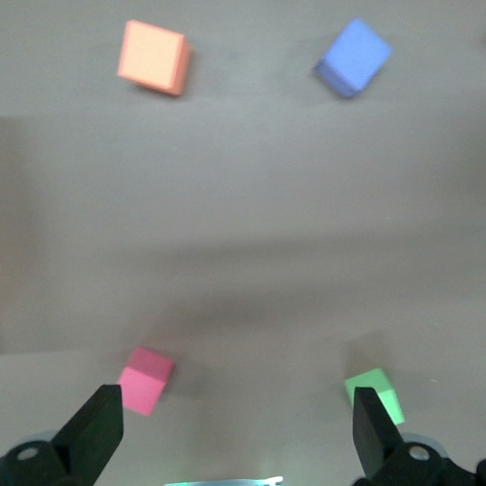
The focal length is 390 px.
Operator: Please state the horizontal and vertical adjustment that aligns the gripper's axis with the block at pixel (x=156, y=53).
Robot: You'd move 11.3 centimeters to the left and 25.7 centimeters up.
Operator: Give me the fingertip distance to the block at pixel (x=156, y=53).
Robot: 41.3 centimeters from the fingertips.
